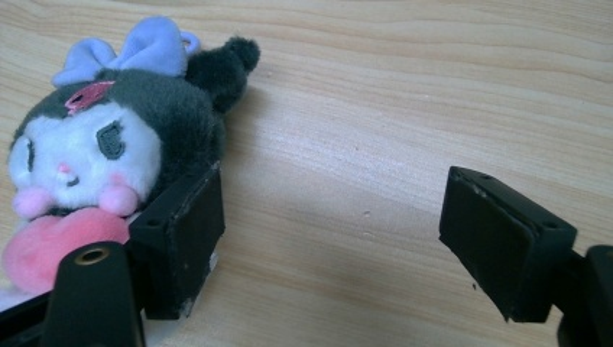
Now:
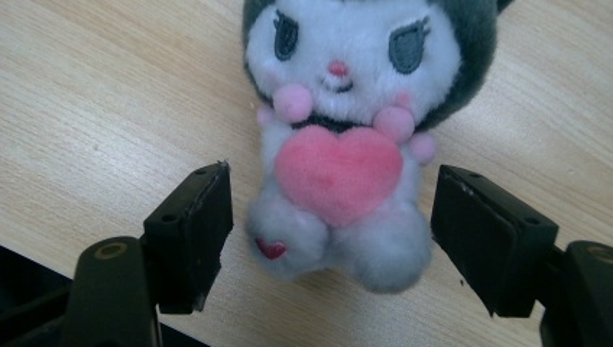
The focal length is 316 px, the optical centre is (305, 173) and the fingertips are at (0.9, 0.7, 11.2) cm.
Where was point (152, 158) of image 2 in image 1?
out of view
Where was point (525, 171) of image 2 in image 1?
[325, 222]
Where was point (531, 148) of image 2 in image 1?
[326, 201]
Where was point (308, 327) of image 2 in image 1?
out of view
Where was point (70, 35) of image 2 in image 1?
out of view
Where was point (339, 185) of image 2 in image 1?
[41, 259]
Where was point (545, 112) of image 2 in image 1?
[329, 169]
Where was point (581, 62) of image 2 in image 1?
[346, 127]
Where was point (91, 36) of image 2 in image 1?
out of view
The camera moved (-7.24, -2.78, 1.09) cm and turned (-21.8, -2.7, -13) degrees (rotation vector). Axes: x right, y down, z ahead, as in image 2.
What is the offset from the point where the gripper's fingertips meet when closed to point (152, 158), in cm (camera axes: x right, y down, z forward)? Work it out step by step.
In image 1: out of view, so can't triangulate
Depth by eye ≈ 12.5 cm
Right of the camera = (x − centre x) × depth / focal length = (152 − 305) × 12.5 / 316 = -6.1 cm
Down from the camera = (y − centre y) × depth / focal length = (158 − 173) × 12.5 / 316 = -0.6 cm
From the fingertips = (right, down, depth) − fingertips = (-6.1, -0.6, 12.5) − (0.9, 0.7, 11.2) = (-7.0, -1.3, 1.3) cm
Between the fingers? no
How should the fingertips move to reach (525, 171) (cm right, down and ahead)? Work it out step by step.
In image 1: (325, 222)
Lens distortion: small
Without the rotation = (325, 222) rotated by (21.8, 2.7, 13) degrees = (343, 106)
Shift in x = 343 − 525 = -182 px
Pixels from centre = 343 − 305 = 38 px
Depth = (focal length × move right − pixels from centre × move ahead) / shift = (316 × (-7.24) − 38 × 1.09) / (-182) = (-2287.84 − 41.42) / (-182) = -2329.26 / (-182) = 12.8 cm
Right of the camera = (x − centre x) × depth / focal length = (525 − 305) × 12.8 / 316 = 8.9 cm
Down from the camera = (y − centre y) × depth / focal length = (171 − 173) × 12.8 / 316 = -0.1 cm
From the fingertips = (right, down, depth) − fingertips = (8.9, -0.1, 12.8) − (0.9, 0.7, 11.2) = (8.0, -0.8, 1.6) cm
Between the fingers? no
